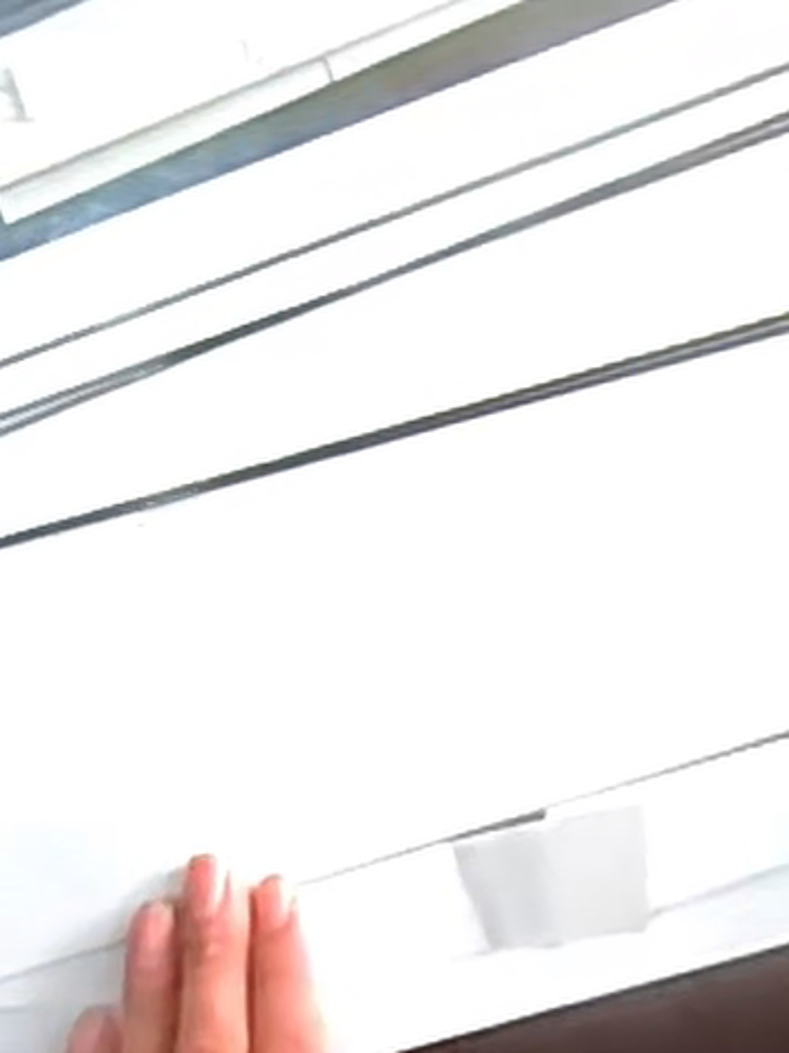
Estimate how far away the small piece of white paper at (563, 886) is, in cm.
43.1
